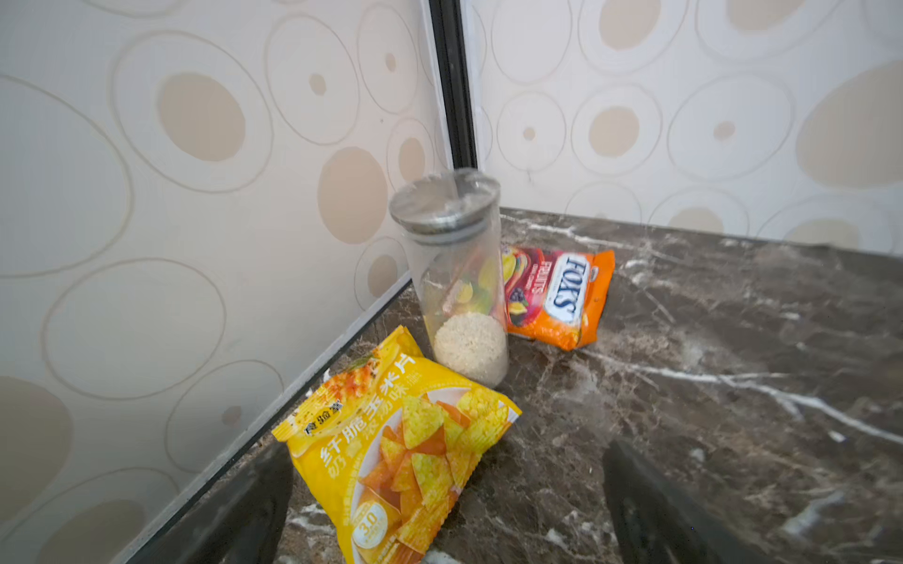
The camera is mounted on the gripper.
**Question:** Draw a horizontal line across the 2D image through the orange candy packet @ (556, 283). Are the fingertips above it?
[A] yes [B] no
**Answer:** [B] no

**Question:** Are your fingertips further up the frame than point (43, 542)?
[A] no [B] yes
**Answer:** [B] yes

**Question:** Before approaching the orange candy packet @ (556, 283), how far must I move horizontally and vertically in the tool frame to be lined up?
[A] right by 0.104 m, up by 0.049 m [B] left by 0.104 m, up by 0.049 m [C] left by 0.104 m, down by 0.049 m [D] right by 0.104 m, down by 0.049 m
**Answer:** [D] right by 0.104 m, down by 0.049 m

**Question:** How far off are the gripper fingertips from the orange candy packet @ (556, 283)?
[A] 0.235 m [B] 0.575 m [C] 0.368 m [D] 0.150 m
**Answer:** [A] 0.235 m

